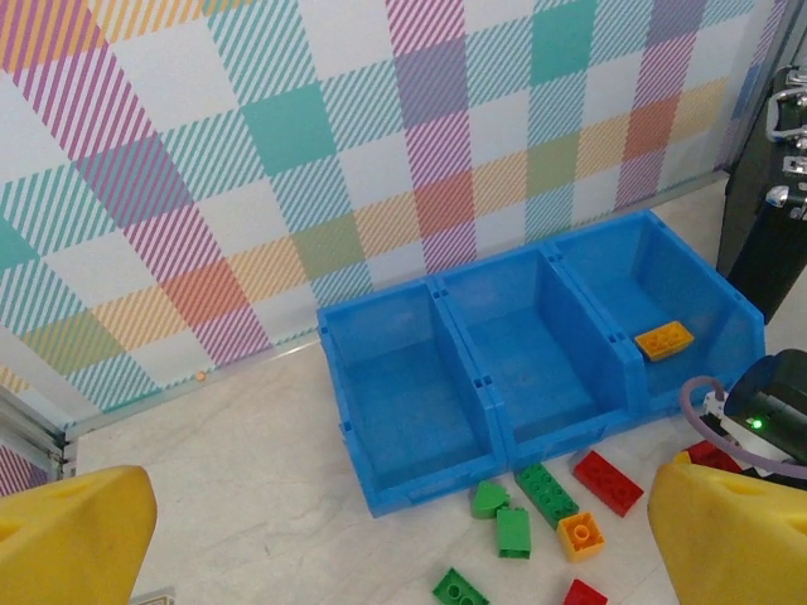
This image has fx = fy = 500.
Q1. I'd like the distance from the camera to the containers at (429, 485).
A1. 0.512 m

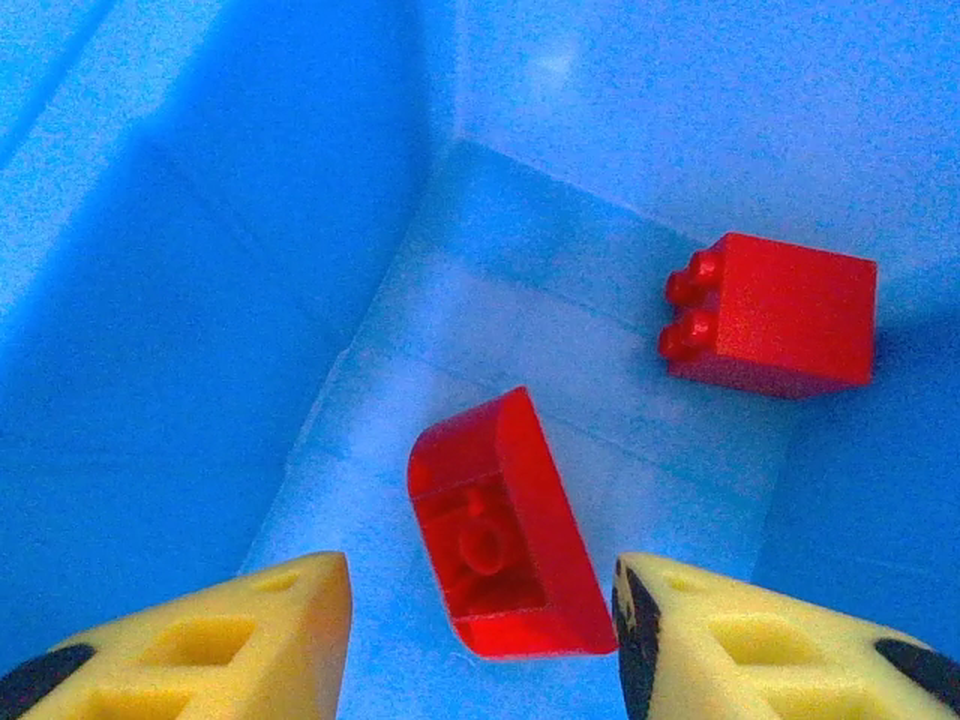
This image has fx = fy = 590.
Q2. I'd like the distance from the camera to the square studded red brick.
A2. 0.139 m

